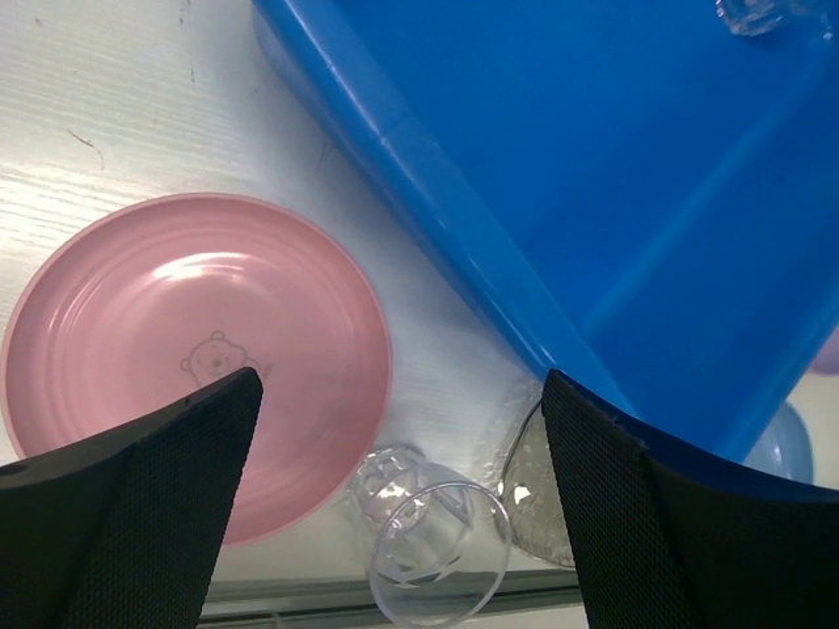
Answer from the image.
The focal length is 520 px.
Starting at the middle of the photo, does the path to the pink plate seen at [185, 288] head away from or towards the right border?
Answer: Away from.
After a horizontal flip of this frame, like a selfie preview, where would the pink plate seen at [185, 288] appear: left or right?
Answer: Right.
